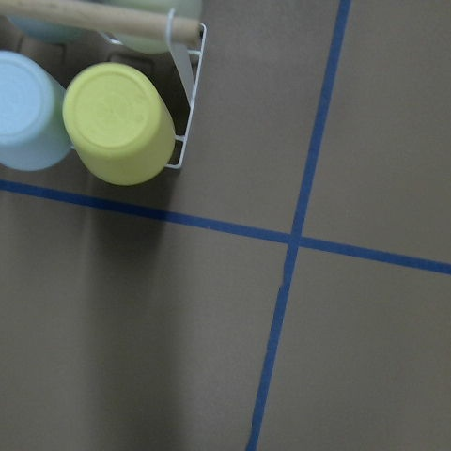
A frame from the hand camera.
Prompt: Would it be a mistake to describe the pale IKEA cup located at (7, 99) as being to the right of the yellow cup located at (116, 115) in this photo?
Response: Yes

Prompt: Sweeping across the image from its left edge, which of the yellow cup located at (116, 115) or the pale IKEA cup located at (7, 99) would the gripper draw level with first?
Response: The pale IKEA cup

